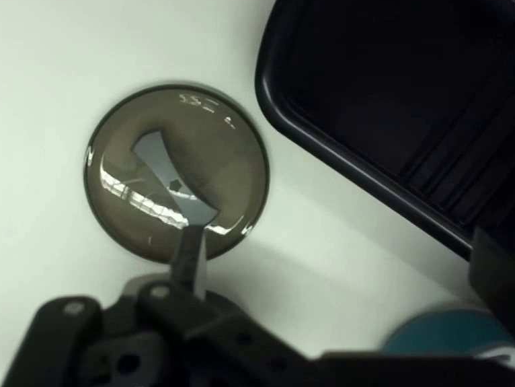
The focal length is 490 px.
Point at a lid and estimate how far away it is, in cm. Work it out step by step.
Location: (177, 163)
Opposite edges: (85, 173), (267, 173)
Size in pixels = 267 - 85 = 182 px
Actual size ≈ 11.1 cm
Depth = focal length · actual size / size in pixels = 490 · 11.1 / 182 = 29.9 cm
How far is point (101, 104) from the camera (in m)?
0.289
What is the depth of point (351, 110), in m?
0.295
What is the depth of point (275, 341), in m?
0.092
